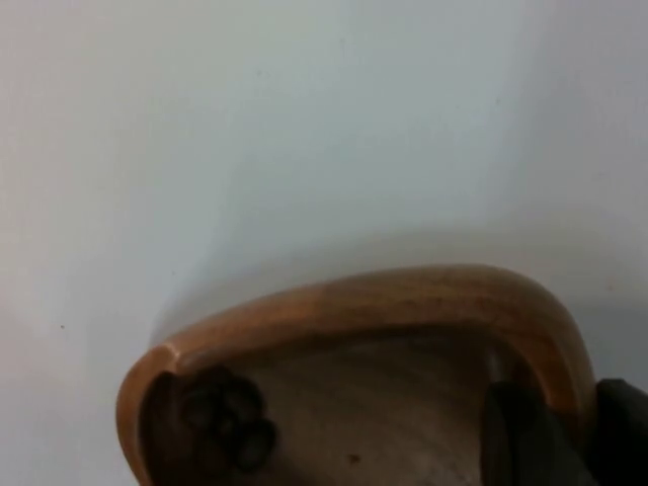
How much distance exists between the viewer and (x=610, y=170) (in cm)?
12.5

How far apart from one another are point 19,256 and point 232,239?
0.055 meters

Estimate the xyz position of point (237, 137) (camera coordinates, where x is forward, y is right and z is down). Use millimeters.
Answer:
(140, -19, -28)

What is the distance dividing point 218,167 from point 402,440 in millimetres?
73

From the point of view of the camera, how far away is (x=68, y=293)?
0.151 m

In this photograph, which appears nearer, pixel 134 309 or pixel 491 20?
pixel 491 20

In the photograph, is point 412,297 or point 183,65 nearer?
point 412,297

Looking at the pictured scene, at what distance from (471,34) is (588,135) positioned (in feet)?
0.103

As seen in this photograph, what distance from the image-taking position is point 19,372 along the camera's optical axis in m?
0.155

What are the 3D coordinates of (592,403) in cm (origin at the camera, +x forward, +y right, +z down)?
(11.3, 4.9, 2.6)

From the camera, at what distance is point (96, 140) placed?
0.146 meters

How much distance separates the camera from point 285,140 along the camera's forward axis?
0.137 metres

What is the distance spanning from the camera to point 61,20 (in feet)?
0.478

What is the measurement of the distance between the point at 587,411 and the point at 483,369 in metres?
0.020

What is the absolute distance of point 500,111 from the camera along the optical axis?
0.128m

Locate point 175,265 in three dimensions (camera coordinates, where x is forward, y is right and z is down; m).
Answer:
(0.145, -0.035, 0.001)

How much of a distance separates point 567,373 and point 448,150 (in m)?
0.051

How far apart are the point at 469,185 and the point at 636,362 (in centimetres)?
4.9

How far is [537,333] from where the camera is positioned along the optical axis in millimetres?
108

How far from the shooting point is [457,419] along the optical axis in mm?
128

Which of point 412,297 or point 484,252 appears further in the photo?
point 484,252
